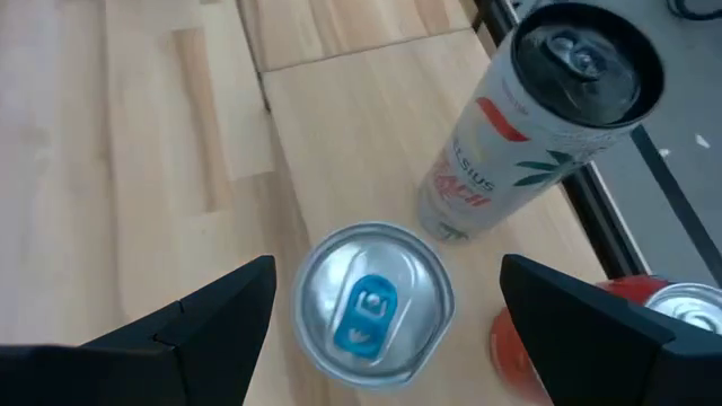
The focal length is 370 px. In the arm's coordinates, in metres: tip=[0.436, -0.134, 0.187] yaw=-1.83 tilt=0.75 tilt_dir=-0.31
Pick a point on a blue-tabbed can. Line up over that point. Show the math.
Blue-tabbed can: at (372, 307)
Going straight down, the gripper lands at: (389, 275)
Error right in the picture ≈ -0.005 m
Error up in the picture ≈ -0.011 m
Picture right, in the arm's axes = (cos(yaw), sin(yaw)) = (cos(-1.83), sin(-1.83)) = (-0.256, -0.967)
Picture up, in the arm's axes = (-sin(yaw), cos(yaw)) = (0.967, -0.256)
Move = error right × picture right + error up × picture up = -0.005 × (-0.256, -0.967) + (-0.011) × (0.967, -0.256) = (-0.009, 0.008) m
New position = tip + move = (0.436, -0.134) + (-0.009, 0.008) = (0.427, -0.126) m
Distance to move = √((-0.009)² + 0.008²) = 0.012 m
Lined up already (within 0.02 m)? 0.012 < 0.02, so yes
